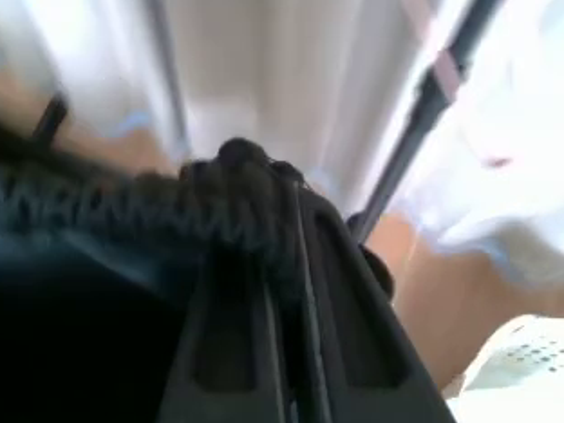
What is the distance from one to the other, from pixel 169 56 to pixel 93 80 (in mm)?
311

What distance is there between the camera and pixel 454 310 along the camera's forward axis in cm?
128.4

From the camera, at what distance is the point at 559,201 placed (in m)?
1.044

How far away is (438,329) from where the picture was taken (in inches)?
49.85

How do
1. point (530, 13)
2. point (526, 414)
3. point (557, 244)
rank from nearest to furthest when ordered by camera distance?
1. point (530, 13)
2. point (526, 414)
3. point (557, 244)

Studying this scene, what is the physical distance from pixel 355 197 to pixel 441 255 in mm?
268

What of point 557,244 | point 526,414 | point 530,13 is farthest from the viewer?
point 557,244

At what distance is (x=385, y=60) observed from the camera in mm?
862

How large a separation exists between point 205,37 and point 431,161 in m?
0.481

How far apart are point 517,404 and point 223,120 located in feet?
2.341

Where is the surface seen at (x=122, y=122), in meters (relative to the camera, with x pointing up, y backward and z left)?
(0.212, -1.384, 0.380)

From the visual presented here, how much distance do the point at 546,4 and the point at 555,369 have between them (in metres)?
0.656

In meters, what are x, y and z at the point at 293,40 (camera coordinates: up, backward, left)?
(0.242, -0.851, -0.015)

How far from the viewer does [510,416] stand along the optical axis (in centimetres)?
87.9

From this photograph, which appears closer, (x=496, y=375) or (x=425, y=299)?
(x=496, y=375)

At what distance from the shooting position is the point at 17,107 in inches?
55.50

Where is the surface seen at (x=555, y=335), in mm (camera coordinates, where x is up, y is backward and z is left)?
(-200, -977, -437)

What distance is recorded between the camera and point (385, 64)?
86.5cm

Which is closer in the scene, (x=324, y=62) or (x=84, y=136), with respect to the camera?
(x=324, y=62)

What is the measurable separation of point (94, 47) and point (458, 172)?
0.722 m

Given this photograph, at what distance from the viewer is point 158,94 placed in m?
1.126

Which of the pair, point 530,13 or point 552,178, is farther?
point 552,178

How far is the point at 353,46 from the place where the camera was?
929mm
